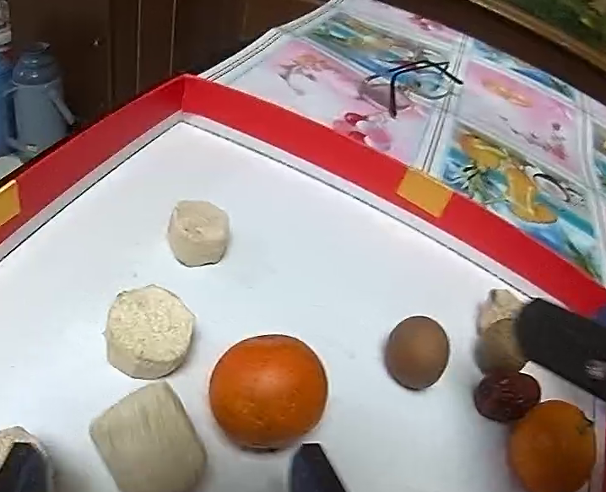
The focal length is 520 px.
Query: Depth to the orange at pixel [552, 450], please. Answer in cm. Roughly is fine. Number only.
Result: 15
Query: Depth to the red-rimmed tray at pixel [89, 144], please. Answer in cm. Roughly is fine. Number only.
Result: 20
Query: Depth to pixel [149, 113], please. Answer in cm. Roughly is fine. Number only.
Result: 23
Query: Depth to pixel [246, 454], please. Answer in cm. Roughly is fine. Number only.
Result: 14
